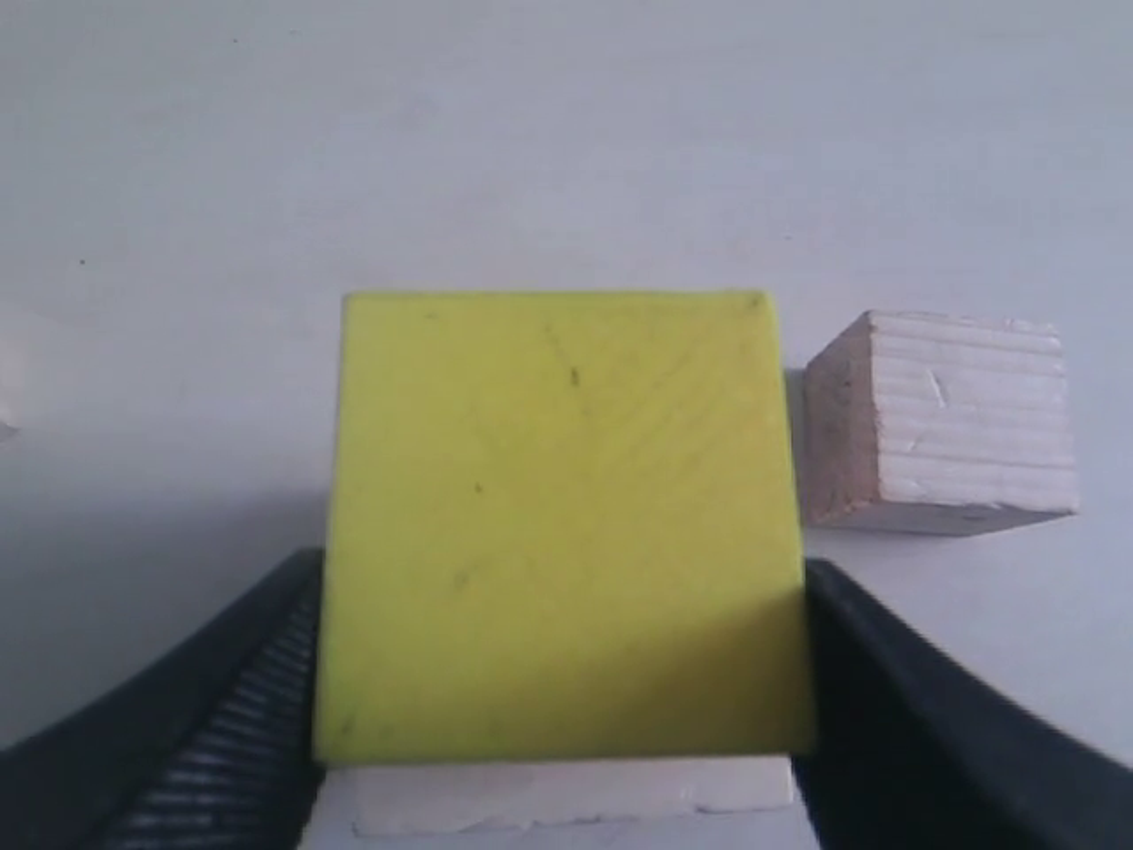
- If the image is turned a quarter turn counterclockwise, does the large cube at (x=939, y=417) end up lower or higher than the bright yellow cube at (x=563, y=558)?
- higher
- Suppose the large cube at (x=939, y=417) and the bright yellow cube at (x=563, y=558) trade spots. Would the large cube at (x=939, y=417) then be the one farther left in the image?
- yes
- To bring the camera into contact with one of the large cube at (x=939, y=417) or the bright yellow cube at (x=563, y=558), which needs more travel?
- the large cube
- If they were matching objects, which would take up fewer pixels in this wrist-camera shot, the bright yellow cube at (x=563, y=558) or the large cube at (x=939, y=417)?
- the large cube
